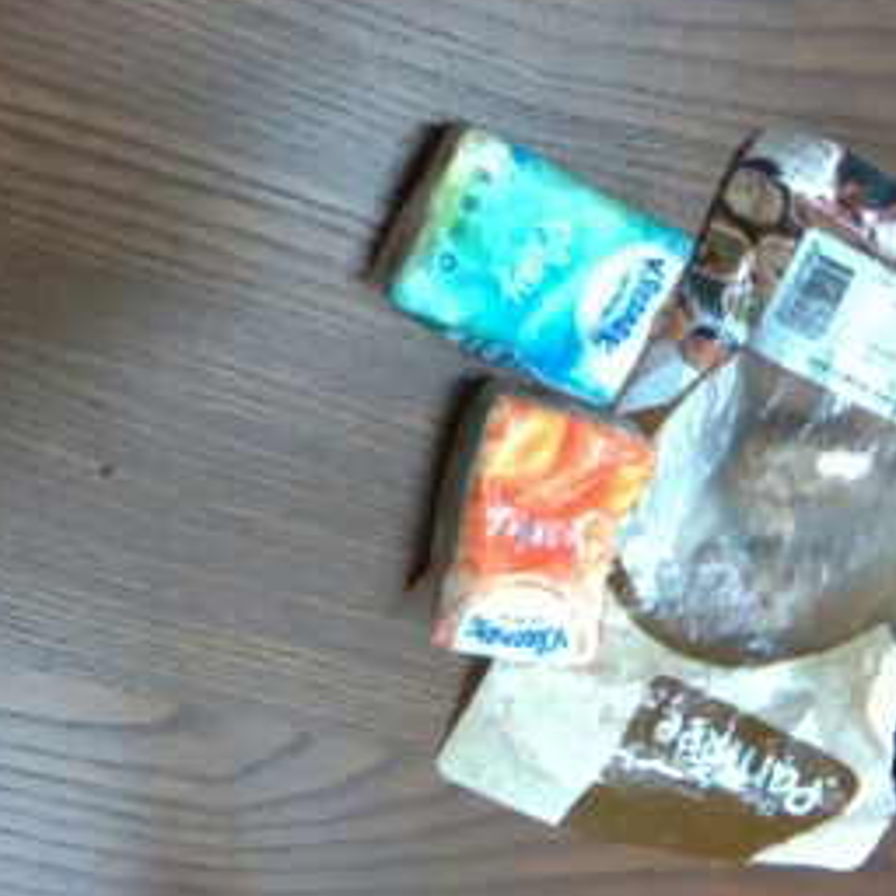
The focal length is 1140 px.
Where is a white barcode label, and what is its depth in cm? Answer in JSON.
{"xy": [855, 330], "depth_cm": 32.5}
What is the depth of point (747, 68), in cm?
33.9
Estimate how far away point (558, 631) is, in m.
0.33
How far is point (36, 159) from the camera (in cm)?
30.6
